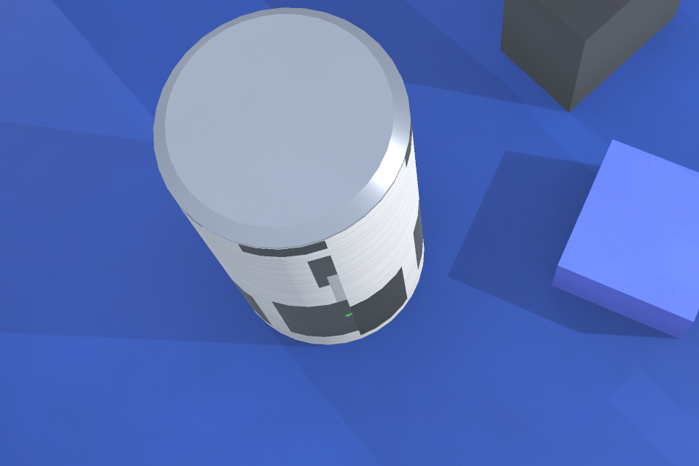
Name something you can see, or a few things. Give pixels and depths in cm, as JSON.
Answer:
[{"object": "block", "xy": [638, 241], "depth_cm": 36.7}]

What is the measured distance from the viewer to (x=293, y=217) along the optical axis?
0.910 ft

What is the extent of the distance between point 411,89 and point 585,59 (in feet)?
0.232

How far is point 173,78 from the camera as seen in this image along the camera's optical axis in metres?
0.294

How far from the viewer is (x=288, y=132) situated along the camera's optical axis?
0.933 feet

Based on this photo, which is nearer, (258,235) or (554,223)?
(258,235)

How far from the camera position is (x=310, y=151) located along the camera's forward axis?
0.926 feet

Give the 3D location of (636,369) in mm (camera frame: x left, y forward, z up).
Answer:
(-96, 380, -45)

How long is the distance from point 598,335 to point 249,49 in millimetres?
165

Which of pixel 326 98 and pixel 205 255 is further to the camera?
pixel 205 255

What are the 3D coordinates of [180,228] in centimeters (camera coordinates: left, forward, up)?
(6.1, 41.0, 0.2)

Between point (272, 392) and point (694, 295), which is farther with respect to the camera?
point (272, 392)

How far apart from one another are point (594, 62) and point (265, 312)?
139 millimetres

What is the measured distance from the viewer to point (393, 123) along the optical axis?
283 millimetres

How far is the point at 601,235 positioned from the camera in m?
0.369

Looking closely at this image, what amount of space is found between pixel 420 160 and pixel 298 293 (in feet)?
0.345

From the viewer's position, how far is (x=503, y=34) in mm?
406

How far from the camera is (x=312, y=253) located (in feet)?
0.941
